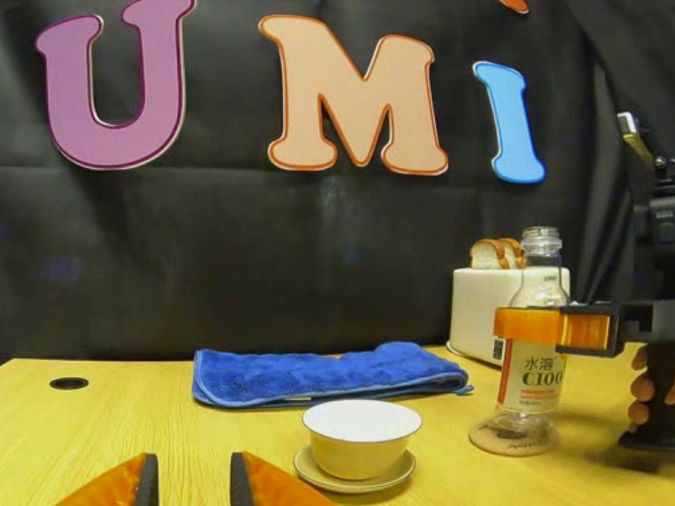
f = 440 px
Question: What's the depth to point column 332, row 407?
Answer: ~31.9 cm

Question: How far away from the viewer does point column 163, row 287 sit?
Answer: ~63.2 cm

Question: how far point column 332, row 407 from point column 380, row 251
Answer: ~44.8 cm

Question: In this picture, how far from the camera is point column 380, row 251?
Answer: ~73.8 cm

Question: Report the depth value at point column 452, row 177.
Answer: ~78.6 cm

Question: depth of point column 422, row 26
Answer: ~78.0 cm

